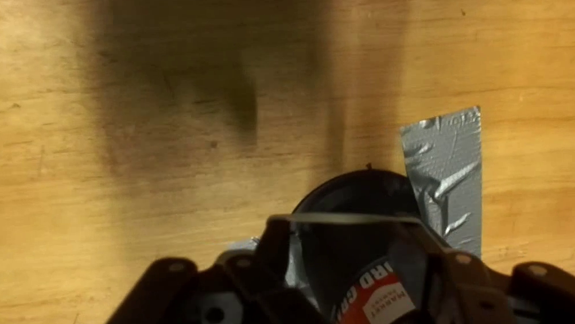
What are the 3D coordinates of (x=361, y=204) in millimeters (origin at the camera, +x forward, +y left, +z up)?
(253, -44, -25)

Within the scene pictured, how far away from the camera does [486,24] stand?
9.29 inches

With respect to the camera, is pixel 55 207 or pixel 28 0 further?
pixel 55 207

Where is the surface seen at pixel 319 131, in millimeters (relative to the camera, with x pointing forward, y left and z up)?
(241, -18, 17)

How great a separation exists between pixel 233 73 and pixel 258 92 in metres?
0.017

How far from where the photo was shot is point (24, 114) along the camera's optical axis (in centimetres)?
20.7

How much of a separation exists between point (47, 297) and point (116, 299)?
0.135ft

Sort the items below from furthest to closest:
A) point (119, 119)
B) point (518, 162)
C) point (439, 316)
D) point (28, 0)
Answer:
point (518, 162), point (119, 119), point (28, 0), point (439, 316)

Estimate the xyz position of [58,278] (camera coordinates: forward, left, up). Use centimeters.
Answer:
(24.6, 13.9, -7.1)

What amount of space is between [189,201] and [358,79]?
0.118 m

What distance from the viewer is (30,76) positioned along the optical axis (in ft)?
0.660

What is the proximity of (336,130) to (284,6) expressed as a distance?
73mm

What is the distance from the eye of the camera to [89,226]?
237 mm

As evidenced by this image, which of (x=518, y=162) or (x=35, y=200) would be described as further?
(x=518, y=162)

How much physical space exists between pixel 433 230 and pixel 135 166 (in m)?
0.188

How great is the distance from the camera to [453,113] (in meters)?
0.253

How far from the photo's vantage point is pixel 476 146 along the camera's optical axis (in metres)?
0.263

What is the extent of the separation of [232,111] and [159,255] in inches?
3.97

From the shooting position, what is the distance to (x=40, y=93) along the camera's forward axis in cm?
20.5

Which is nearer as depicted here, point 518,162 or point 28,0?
point 28,0

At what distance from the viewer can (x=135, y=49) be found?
0.678 ft

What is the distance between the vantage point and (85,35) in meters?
0.200

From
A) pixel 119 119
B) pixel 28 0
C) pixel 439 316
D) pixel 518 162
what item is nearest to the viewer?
pixel 439 316
